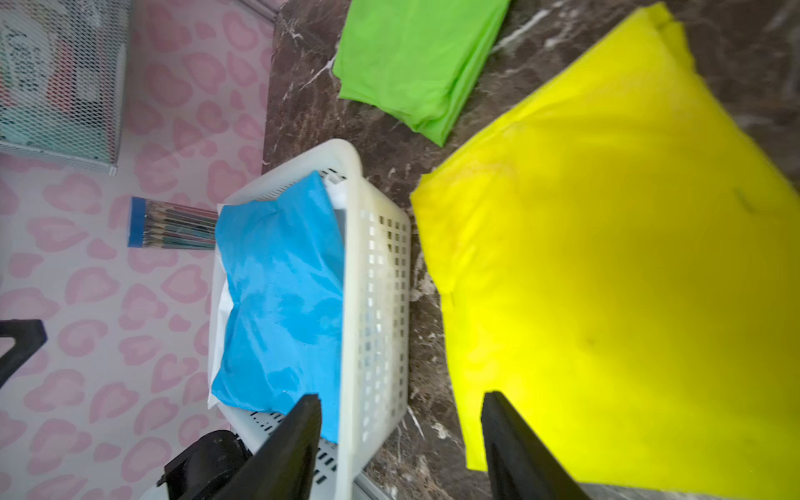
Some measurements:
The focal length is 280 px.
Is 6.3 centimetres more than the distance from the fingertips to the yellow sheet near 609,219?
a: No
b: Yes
a
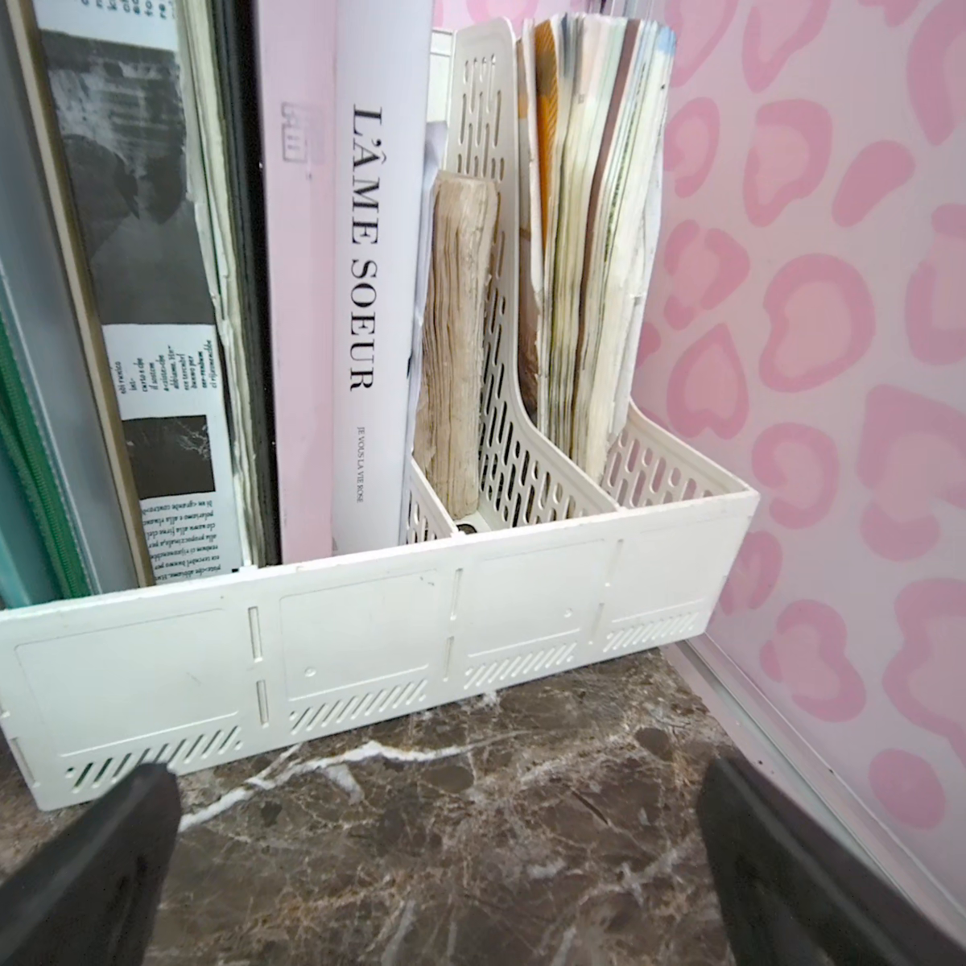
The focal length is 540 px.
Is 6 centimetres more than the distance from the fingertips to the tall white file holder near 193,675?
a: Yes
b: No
b
